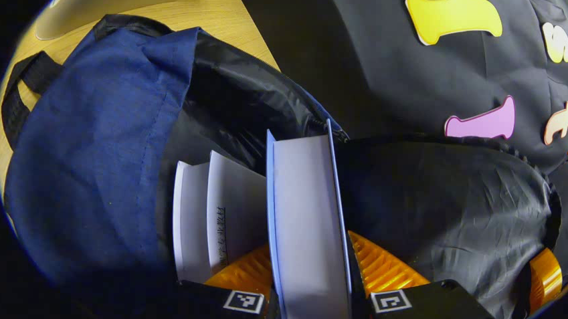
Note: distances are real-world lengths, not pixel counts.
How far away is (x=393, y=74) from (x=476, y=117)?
286 millimetres

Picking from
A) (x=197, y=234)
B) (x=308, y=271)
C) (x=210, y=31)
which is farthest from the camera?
(x=210, y=31)

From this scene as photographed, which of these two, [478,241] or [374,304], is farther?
[478,241]

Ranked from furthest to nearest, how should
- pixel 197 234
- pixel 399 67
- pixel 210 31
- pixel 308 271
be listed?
pixel 399 67
pixel 210 31
pixel 197 234
pixel 308 271

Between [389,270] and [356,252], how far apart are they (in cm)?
2.6

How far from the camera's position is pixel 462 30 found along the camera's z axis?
264mm

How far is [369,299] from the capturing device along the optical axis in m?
0.062

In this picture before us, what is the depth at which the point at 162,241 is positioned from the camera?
124 millimetres

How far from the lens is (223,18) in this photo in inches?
10.42

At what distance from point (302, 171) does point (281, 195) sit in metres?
0.019

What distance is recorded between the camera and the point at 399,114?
1.462ft

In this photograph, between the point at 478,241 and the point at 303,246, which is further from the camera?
the point at 478,241

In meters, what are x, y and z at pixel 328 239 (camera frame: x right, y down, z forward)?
(0.021, 0.046, 0.097)

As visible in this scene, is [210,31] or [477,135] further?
[477,135]

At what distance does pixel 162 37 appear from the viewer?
11.2 centimetres

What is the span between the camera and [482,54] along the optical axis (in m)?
0.281

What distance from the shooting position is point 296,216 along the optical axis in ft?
0.349

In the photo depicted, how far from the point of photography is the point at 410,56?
0.350 metres

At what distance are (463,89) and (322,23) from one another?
388mm

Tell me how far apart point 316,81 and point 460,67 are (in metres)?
0.364

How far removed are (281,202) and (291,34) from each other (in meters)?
0.416

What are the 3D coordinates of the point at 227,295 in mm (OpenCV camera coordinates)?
(-26, 63, 68)

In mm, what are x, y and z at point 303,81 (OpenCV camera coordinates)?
(40, -202, 451)
